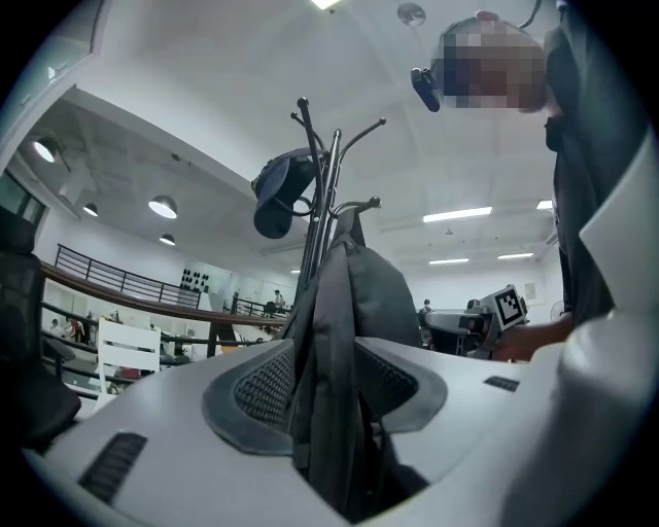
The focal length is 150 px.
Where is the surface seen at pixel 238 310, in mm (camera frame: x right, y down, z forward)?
(-4132, 2207, 6620)

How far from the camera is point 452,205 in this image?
287.0 centimetres

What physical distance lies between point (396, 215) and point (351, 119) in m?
2.511

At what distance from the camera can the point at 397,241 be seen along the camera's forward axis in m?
4.768

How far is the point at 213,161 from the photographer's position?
0.985 meters

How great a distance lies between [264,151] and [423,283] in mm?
6448

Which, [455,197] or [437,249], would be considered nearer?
[455,197]

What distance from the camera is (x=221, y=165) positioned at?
1038 millimetres

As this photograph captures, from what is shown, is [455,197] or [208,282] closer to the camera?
[455,197]

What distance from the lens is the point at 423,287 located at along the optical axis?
217.61 inches

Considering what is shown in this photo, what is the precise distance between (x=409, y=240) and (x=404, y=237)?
27.6cm

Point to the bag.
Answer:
(360, 289)

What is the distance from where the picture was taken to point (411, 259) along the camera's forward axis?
5.727m

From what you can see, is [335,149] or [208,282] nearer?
[335,149]

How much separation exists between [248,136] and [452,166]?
3152 millimetres

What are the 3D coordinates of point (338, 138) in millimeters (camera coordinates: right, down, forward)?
(38, -398, 417)

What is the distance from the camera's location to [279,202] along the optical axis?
0.301 m

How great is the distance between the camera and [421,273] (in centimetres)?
568.2
